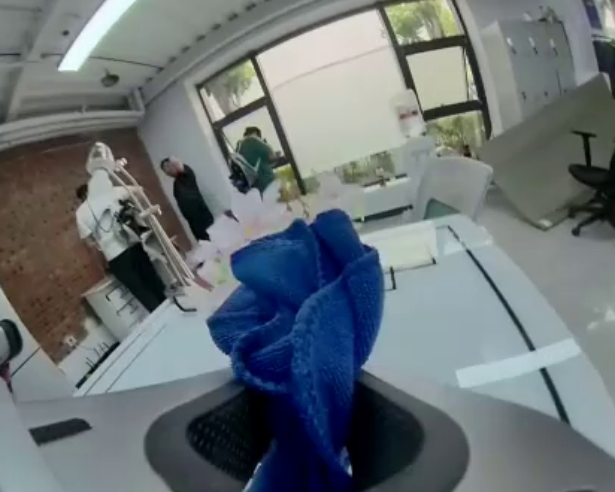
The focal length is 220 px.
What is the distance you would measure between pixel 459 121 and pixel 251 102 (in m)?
2.677

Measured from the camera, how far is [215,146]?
9.691 feet

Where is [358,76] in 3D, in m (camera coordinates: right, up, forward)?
(0.605, 2.051, 2.342)

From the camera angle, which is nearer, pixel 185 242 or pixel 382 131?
pixel 382 131

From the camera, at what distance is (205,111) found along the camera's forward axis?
281.7cm

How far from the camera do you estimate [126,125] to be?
2.652 metres

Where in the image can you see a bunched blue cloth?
[305,328]

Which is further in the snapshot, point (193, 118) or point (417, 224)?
point (193, 118)

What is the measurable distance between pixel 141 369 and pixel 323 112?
3031mm

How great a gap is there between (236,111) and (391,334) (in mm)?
3413

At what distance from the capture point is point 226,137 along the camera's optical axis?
302.2 cm

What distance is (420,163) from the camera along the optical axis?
80.46 inches

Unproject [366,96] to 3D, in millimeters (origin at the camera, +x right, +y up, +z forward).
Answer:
(703, 1832, 2429)

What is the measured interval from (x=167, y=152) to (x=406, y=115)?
3211 mm

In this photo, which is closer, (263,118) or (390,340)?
(390,340)

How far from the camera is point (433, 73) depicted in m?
2.118

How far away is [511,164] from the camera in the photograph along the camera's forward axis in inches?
60.25

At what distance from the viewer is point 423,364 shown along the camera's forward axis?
19.1 centimetres
